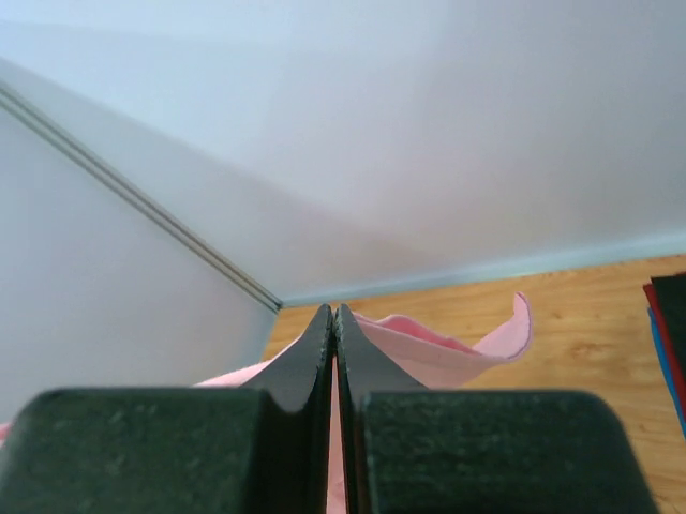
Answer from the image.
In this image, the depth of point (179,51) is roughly 60.4cm.
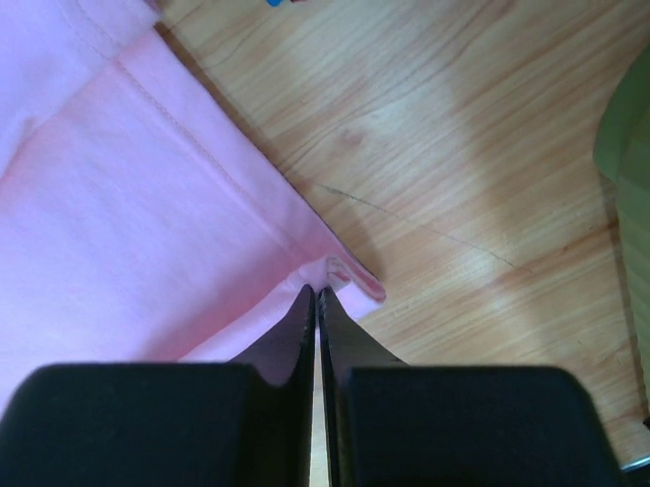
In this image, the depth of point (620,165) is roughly 15.3cm.
